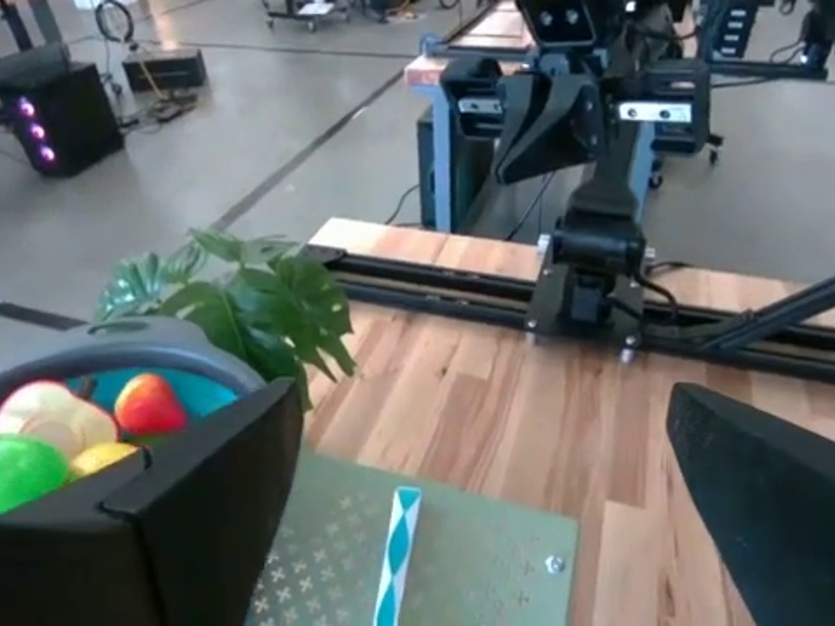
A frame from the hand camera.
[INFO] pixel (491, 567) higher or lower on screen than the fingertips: lower
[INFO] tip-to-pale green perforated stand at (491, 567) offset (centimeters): right 1.8, then down 16.0, then forward 12.7
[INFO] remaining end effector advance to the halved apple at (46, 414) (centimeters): 14.9
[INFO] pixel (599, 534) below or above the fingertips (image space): below
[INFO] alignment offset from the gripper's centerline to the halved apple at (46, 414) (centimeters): left 20.5, then down 8.5
